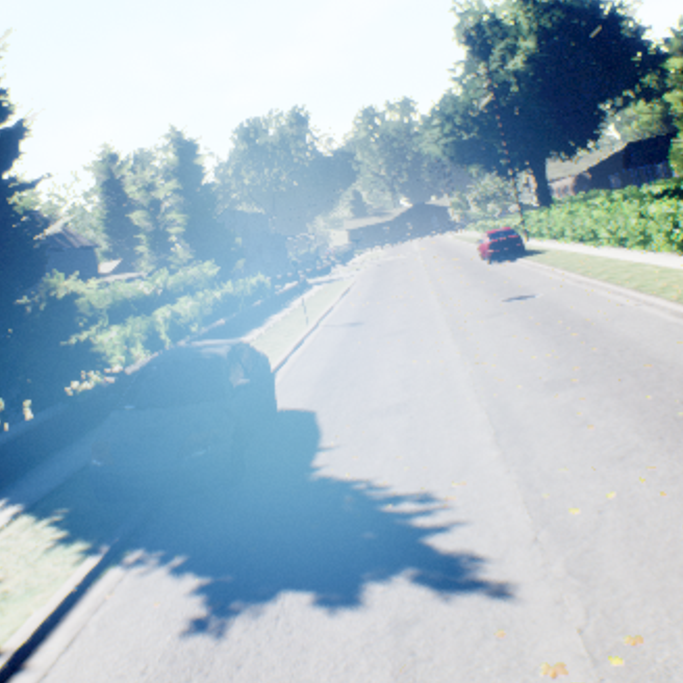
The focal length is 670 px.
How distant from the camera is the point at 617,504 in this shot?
22.2 ft

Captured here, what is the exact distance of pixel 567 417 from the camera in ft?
30.9

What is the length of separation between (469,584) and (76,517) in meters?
5.29

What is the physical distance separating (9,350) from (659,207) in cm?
2153

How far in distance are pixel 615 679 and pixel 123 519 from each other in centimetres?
570

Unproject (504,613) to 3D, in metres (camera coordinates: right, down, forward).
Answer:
(1.12, 1.89, 5.41)

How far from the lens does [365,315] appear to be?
24691 mm

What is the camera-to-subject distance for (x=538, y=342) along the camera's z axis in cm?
1433

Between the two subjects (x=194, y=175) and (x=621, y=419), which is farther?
(x=194, y=175)

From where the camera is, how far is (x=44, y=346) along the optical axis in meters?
13.7

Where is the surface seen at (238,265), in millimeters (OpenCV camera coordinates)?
(-9727, -7247, 60791)

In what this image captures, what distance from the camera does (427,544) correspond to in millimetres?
6641

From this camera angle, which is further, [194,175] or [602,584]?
[194,175]

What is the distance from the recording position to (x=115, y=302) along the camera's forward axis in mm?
29996

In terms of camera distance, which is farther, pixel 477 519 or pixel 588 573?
pixel 477 519

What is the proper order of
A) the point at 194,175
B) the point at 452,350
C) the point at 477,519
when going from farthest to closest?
the point at 194,175 → the point at 452,350 → the point at 477,519

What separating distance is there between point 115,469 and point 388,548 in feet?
12.1

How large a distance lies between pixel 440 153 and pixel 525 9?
1595 centimetres

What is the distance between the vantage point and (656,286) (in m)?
17.6

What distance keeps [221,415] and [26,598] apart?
3181 mm

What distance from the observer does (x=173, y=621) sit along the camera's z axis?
607 cm

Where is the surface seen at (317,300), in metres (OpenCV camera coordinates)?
(-1.34, -2.22, 33.74)

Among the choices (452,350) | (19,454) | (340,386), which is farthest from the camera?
(452,350)
